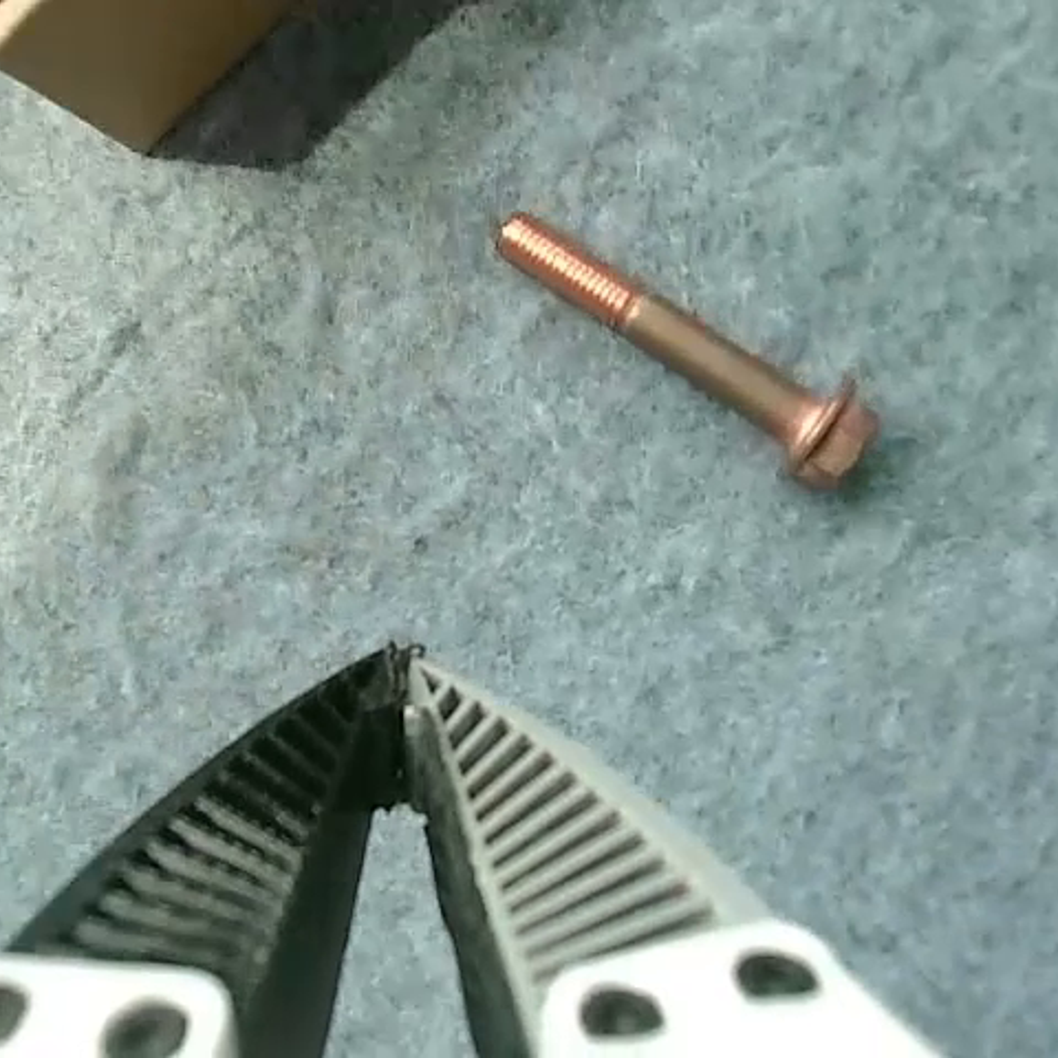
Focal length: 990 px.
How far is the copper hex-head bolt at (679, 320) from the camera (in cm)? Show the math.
Real span: about 6.6 cm
Edges: (565, 234), (859, 455)
Span in the image = sqrt((859 - 565)^2 + (455 - 234)^2) = 368 px
Distance from the camera = focal length * real span / span in the image = 990 * 6.6 / 368 = 17.8 cm
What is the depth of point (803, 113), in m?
0.178
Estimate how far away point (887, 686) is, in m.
0.181
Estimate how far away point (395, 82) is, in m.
0.192
